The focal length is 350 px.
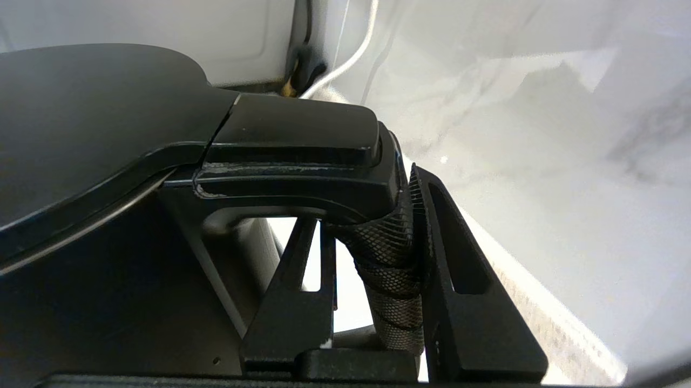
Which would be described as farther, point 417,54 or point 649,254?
point 417,54

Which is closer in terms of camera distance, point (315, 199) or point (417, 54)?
point (315, 199)

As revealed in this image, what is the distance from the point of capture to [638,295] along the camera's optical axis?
0.910 feet

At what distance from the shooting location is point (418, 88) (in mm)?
401

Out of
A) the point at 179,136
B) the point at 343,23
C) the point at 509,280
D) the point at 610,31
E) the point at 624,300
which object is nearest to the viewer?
the point at 179,136

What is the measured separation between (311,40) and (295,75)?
0.058m

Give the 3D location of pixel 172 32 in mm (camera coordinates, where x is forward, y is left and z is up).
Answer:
(410, 211, 201)

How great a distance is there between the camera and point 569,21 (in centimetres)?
26.3

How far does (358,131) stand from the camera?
0.089 m

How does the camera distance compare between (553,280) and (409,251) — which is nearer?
(409,251)

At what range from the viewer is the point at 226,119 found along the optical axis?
8.9 centimetres

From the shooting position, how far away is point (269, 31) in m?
0.482

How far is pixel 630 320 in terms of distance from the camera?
0.938 ft

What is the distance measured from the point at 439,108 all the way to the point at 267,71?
28.2cm

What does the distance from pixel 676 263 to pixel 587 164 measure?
9.3 cm

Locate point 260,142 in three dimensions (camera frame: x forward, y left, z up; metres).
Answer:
(0.081, 0.020, 0.013)

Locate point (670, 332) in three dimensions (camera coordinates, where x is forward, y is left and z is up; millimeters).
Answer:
(267, -249, -103)

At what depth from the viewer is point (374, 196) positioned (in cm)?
8.4

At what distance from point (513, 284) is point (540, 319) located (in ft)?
0.128

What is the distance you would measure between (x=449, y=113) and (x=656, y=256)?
0.217 m

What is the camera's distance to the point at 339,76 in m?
0.498

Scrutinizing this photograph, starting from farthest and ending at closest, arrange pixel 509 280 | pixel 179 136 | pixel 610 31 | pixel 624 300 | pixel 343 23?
1. pixel 343 23
2. pixel 509 280
3. pixel 624 300
4. pixel 610 31
5. pixel 179 136

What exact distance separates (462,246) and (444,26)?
33.7cm
